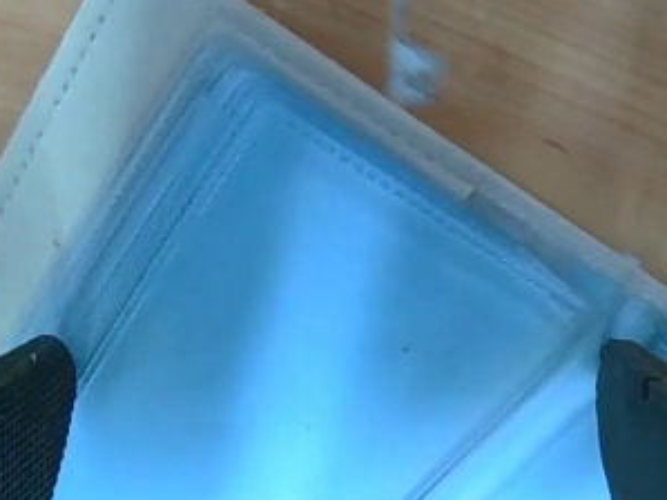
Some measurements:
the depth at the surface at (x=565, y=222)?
Depth: 0.141 metres.

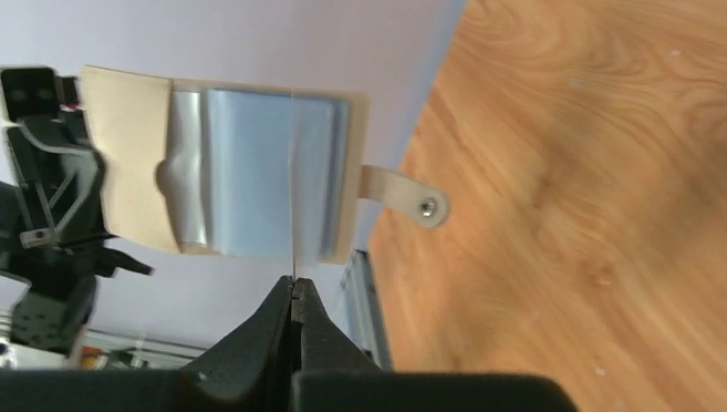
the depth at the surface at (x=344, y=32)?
Depth: 0.637 metres.

